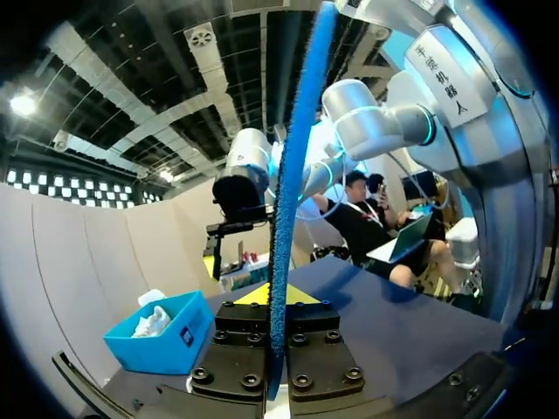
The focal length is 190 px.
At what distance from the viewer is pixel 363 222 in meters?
1.347

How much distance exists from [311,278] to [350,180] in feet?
3.172

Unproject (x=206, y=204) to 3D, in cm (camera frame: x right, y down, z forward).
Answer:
(-98.1, -12.4, 241.7)

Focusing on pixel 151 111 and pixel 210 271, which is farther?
pixel 151 111

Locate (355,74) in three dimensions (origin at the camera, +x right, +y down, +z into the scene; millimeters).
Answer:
(2219, -3953, 3792)

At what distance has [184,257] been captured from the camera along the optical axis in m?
2.409

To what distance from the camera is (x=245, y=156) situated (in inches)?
14.08

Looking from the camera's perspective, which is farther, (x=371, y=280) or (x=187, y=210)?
(x=187, y=210)

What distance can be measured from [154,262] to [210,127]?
4.645m

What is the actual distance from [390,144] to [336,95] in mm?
155

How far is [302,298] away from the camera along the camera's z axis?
0.302 ft

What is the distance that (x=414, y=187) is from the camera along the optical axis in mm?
1963

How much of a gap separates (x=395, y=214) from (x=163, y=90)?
4820 millimetres

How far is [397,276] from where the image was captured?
78.9 centimetres

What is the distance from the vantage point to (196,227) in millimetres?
2416

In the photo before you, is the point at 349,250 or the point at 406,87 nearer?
the point at 406,87

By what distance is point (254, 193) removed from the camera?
284 millimetres

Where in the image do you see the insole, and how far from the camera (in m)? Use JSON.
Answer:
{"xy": [293, 175], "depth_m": 0.059}
